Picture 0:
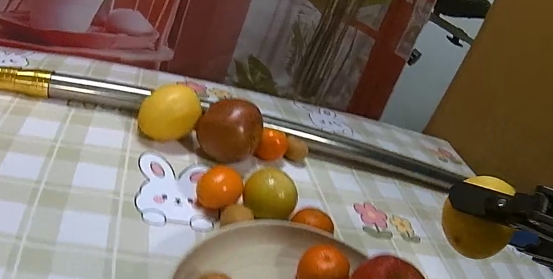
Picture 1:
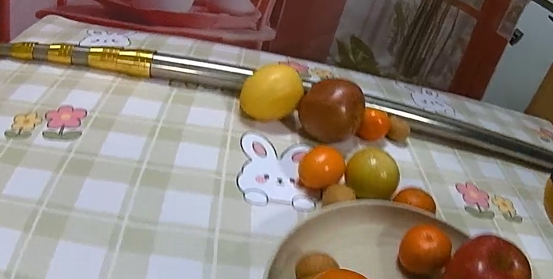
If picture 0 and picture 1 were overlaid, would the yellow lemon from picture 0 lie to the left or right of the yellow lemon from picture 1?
Left.
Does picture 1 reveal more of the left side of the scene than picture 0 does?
Yes.
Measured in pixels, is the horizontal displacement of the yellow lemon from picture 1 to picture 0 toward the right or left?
Left.
